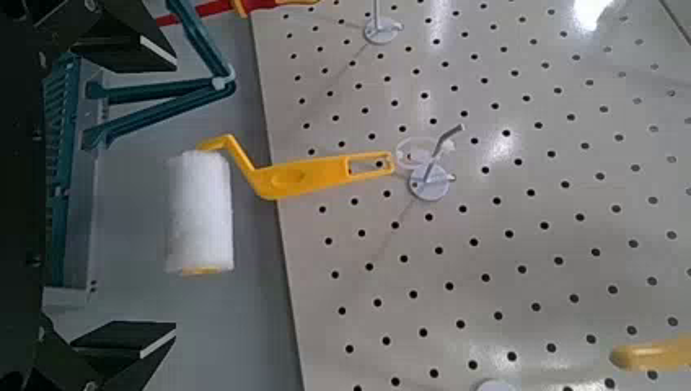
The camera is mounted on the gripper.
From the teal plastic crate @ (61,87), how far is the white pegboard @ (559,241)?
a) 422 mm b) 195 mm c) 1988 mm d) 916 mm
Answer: a) 422 mm
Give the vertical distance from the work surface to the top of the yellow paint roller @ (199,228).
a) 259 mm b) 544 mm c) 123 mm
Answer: c) 123 mm
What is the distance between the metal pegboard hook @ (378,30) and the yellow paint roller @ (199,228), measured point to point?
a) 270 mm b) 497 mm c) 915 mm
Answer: a) 270 mm
